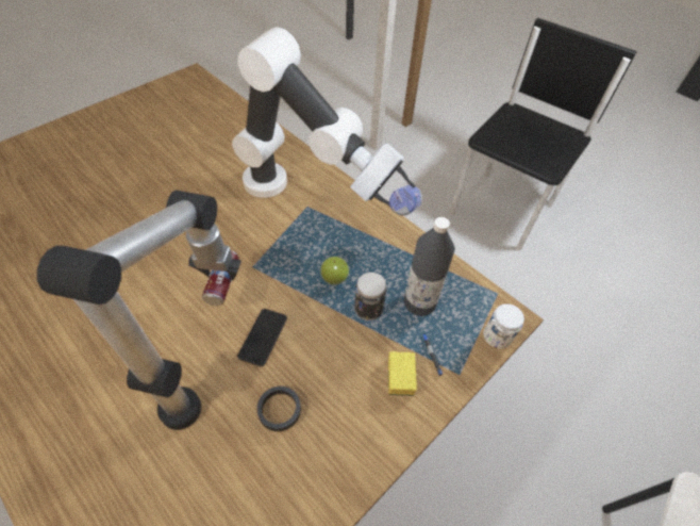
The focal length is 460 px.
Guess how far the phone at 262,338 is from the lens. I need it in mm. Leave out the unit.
1135
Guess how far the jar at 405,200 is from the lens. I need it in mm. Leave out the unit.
1166
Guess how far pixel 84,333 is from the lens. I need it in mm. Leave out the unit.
1139
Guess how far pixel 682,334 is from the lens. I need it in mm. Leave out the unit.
2005
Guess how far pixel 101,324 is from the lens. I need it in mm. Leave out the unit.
675
